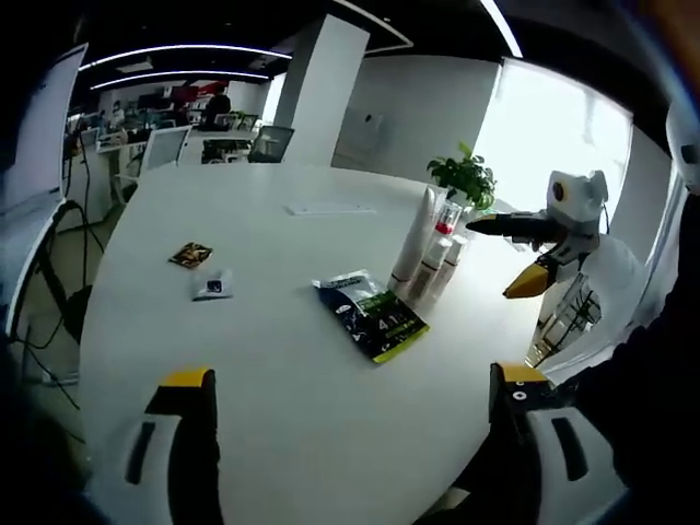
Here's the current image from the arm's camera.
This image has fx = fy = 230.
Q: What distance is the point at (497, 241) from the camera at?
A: roughly 92.7 centimetres
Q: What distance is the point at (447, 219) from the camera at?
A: roughly 34.6 centimetres
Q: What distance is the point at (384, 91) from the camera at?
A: roughly 275.3 centimetres
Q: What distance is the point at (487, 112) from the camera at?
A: roughly 189.0 centimetres
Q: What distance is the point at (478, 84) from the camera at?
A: roughly 183.5 centimetres
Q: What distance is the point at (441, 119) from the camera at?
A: roughly 231.7 centimetres
